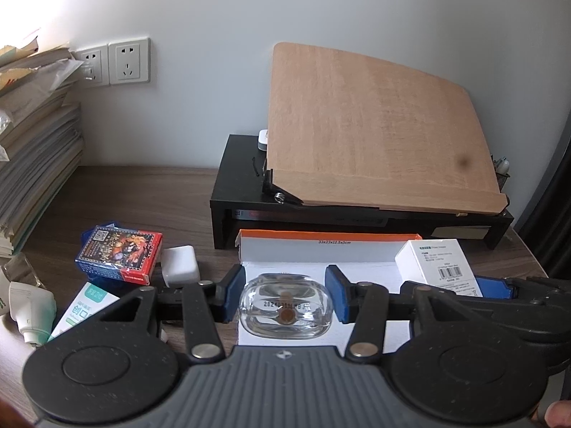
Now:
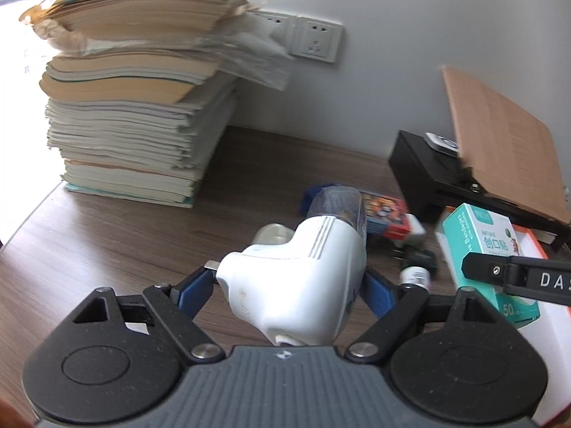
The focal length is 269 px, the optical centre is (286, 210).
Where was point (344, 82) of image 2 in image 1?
[163, 97]
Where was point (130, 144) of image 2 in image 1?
out of view
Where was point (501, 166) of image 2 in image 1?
[349, 154]
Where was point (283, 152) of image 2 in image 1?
[110, 186]
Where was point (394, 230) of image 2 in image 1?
[130, 275]
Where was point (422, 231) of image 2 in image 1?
[193, 268]
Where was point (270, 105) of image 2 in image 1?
[107, 139]
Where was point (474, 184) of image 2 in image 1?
[277, 193]
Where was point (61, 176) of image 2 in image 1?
out of view
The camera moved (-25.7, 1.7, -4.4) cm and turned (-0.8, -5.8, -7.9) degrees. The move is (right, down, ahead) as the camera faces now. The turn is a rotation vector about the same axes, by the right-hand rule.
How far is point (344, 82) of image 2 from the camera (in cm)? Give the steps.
Same point in image 1: (163, 97)
Lens distortion: too large to triangulate
Estimated depth ≈ 46.5 cm
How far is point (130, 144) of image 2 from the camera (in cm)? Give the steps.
Same point in image 1: out of view, so can't triangulate
Estimated depth ≈ 24.8 cm
